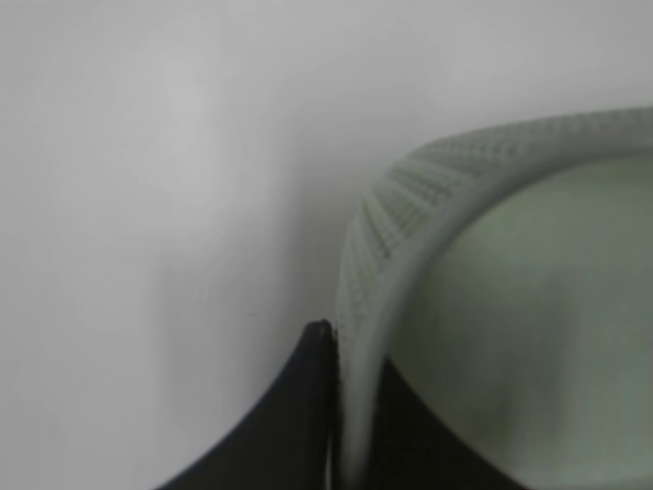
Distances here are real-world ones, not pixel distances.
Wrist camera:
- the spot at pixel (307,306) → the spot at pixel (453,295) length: 5.4 cm
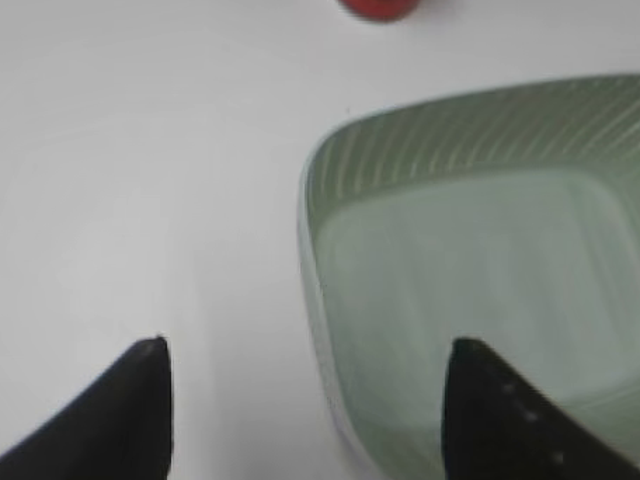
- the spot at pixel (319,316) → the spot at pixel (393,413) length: 5.8 cm
